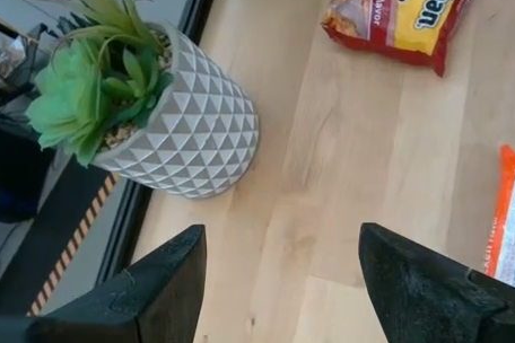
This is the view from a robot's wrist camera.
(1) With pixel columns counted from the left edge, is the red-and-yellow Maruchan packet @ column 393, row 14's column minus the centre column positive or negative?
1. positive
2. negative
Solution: 1
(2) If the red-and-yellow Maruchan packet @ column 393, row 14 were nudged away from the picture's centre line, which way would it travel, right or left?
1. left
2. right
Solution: 2
